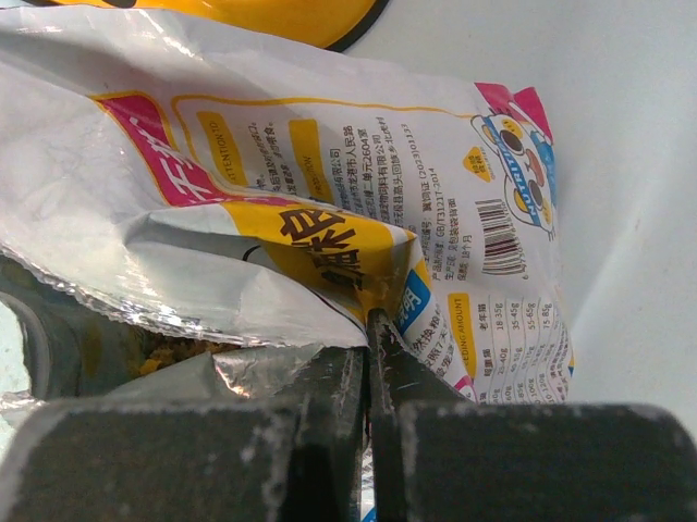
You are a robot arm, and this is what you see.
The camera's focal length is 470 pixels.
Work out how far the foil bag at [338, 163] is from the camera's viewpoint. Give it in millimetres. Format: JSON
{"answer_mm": 159}

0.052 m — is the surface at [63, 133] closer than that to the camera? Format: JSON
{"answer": false}

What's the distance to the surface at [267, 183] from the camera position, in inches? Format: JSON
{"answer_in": 6.5}

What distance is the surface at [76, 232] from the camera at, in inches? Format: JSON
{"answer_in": 4.7}

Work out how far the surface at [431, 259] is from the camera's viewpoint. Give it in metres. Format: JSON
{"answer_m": 0.186}

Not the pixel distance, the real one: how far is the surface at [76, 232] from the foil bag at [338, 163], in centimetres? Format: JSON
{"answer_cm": 8.0}

